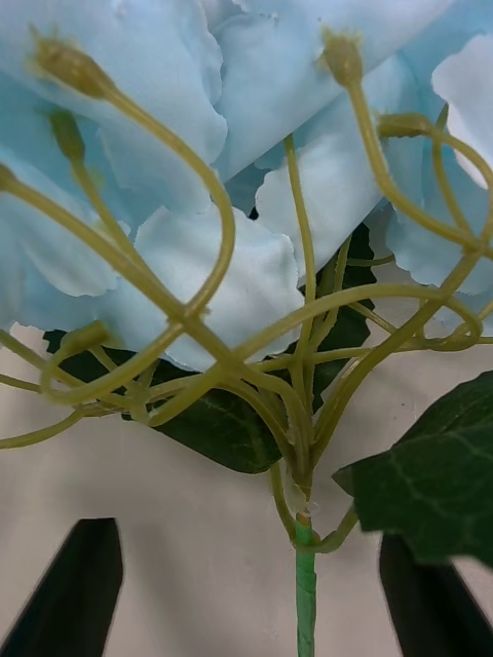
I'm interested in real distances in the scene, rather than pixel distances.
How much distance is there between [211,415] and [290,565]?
66mm

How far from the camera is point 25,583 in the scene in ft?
0.427

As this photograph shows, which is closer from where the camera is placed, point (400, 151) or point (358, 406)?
point (400, 151)

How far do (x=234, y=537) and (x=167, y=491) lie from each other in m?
0.024

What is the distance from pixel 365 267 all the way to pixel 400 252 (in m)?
0.024

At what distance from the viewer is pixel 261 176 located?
2.91 inches

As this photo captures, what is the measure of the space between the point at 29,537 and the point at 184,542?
0.172 feet

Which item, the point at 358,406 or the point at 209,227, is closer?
the point at 209,227

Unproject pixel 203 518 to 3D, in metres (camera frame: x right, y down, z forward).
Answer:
(-0.011, 0.056, 0.119)

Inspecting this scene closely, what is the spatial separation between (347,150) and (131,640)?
0.148m

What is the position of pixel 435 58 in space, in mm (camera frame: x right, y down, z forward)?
(31, -43, 63)

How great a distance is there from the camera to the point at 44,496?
12.8 cm

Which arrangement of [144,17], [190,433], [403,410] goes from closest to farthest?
1. [144,17]
2. [190,433]
3. [403,410]

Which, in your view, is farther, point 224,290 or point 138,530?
point 138,530

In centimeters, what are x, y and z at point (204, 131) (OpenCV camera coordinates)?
(-0.6, -3.1, 6.3)

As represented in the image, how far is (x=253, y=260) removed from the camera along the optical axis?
6.5cm

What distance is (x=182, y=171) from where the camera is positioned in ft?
0.197

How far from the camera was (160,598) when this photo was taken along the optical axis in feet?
0.401

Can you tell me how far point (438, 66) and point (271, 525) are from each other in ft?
0.372

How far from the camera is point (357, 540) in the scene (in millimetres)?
112

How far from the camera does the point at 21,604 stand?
0.130 meters

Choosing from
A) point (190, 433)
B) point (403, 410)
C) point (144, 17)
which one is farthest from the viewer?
point (403, 410)

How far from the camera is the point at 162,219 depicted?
66 millimetres
